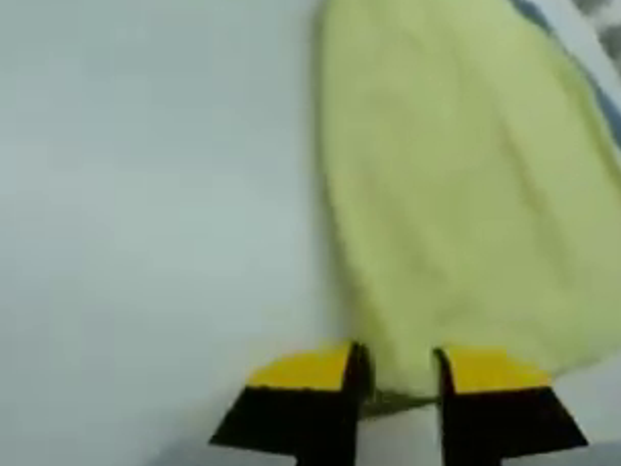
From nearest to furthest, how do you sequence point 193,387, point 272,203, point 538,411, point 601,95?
point 538,411 < point 193,387 < point 272,203 < point 601,95

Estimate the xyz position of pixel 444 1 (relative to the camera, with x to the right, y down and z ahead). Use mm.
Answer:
(92, -164, 266)

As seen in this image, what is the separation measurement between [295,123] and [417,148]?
59 mm

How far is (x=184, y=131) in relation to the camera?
131 millimetres

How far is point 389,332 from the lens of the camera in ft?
0.45

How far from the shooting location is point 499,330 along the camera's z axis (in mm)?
165

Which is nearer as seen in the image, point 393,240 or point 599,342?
point 393,240

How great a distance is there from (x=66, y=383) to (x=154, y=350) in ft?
0.08

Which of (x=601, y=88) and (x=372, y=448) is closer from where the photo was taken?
(x=372, y=448)

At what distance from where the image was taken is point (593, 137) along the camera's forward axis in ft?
1.12

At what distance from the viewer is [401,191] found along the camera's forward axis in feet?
0.55

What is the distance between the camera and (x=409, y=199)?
0.550ft

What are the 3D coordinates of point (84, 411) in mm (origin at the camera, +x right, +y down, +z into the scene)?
(-55, 44, 88)

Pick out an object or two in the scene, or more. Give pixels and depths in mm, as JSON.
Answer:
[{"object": "yellow garment", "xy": [468, 154], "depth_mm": 204}, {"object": "white table", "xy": [29, 197], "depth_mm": 98}]

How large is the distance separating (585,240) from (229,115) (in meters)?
0.23

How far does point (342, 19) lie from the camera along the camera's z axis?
0.613 feet

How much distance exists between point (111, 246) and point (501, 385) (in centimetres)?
10.2

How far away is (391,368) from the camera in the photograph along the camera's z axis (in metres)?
0.13
